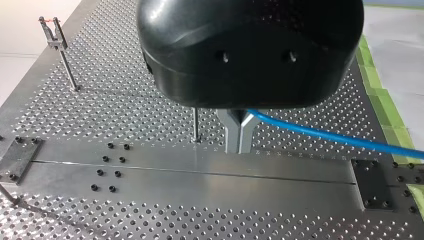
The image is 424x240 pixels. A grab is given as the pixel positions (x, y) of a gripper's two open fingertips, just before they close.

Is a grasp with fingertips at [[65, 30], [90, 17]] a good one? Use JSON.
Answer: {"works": false, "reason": "finger_hits_object"}

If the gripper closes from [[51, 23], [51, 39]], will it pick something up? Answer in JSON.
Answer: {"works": true}

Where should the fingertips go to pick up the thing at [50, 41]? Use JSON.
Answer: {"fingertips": [[38, 34], [67, 28]]}

